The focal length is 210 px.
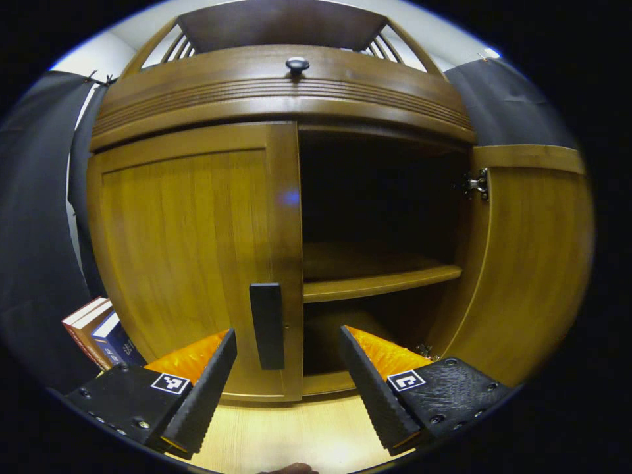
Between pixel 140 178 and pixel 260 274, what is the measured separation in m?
0.183

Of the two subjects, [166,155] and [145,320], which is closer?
[166,155]

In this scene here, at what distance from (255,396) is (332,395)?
159mm

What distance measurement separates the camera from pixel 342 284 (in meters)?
0.253

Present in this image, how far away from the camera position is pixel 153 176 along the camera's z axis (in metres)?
0.161

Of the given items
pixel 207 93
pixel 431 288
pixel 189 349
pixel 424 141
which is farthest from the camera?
pixel 431 288

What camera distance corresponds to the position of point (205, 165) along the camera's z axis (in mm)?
175

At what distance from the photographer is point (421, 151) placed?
274mm

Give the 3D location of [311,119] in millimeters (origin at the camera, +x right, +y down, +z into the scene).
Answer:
(-1, -136, 185)

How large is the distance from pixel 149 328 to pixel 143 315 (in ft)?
0.093

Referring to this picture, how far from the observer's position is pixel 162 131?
0.486ft

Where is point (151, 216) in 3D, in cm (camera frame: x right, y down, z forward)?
(-17.2, -2.6, 17.2)

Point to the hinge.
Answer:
[476,184]

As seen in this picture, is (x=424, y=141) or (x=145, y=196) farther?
(x=424, y=141)

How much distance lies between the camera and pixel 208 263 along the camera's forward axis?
20.3 cm

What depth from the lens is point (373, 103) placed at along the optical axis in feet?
0.620

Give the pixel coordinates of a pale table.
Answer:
(293,435)

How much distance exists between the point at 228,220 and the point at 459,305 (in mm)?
379

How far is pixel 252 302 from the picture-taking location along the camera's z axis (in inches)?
7.91
